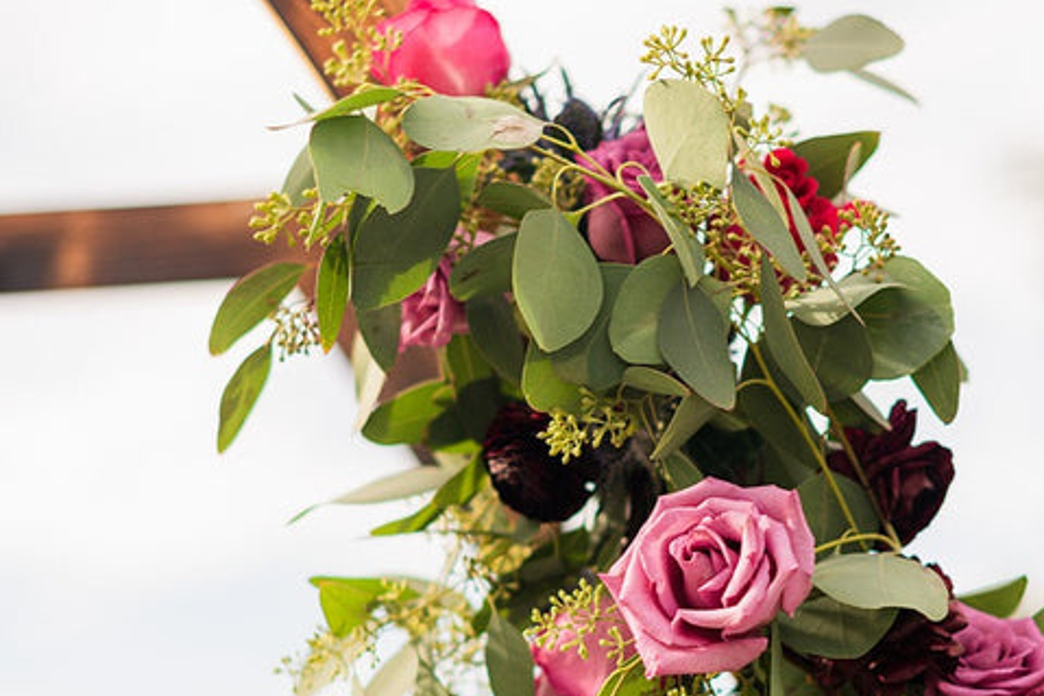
**For my lab report, what is the width of the magenta rose at (713, 574)? A rough figure will do.**
roughly 8 centimetres

**Could you estimate how far the magenta rose at (713, 574) is from the camera? A rough figure will do.**
roughly 79 centimetres

**distance camera the floral garland
A rough figure will do.**
roughly 79 centimetres

